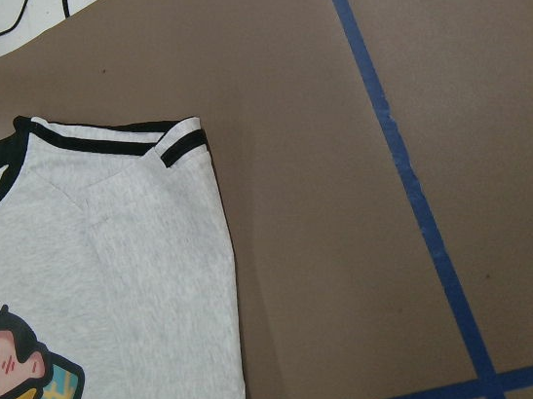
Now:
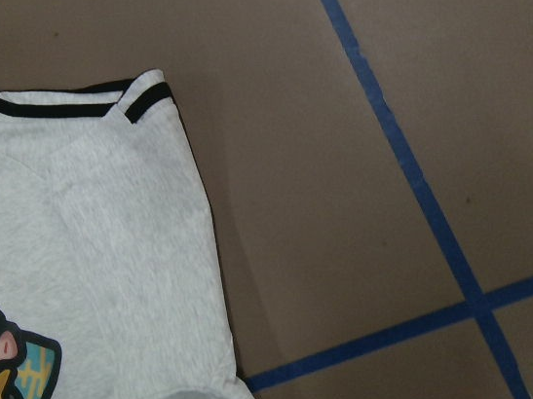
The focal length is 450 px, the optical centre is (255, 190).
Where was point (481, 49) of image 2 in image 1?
[513, 124]
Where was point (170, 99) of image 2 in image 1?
[204, 147]
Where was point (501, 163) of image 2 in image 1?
[525, 243]
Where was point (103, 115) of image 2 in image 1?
[141, 155]
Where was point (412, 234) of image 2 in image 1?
[429, 304]
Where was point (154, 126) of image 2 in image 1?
[187, 172]
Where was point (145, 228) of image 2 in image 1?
[171, 268]
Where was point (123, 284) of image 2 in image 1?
[146, 320]
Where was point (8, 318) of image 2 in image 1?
[39, 339]
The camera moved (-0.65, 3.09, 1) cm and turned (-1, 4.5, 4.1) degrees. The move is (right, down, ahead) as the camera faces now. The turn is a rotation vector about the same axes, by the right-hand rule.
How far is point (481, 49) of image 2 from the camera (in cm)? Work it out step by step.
Match in image 1: (513, 124)
Lens distortion: small
Corrected for the turn = (513, 124) rotated by (1, -4.5, -4.1) degrees = (463, 102)
Shift in y = 102 - 49 = 53 px
Pixels from centre = 102 - 190 = -88 px
Depth = (focal length * move down - pixels from centre * move ahead) / shift = (450 * 3.09 - (-88) * 1) / 53 = (1390.5 - (-88)) / 53 = 1478.5 / 53 = 27.9 cm
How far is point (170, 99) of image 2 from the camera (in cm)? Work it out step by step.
Match in image 1: (204, 147)
Lens distortion: small
Corrected for the turn = (204, 147) rotated by (1, -4.5, -4.1) degrees = (164, 144)
Shift in y = 144 - 99 = 45 px
Pixels from centre = 144 - 190 = -46 px
Depth = (focal length * move down - pixels from centre * move ahead) / shift = (450 * 3.09 - (-46) * 1) / 45 = (1390.5 - (-46)) / 45 = 1436.5 / 45 = 31.9 cm
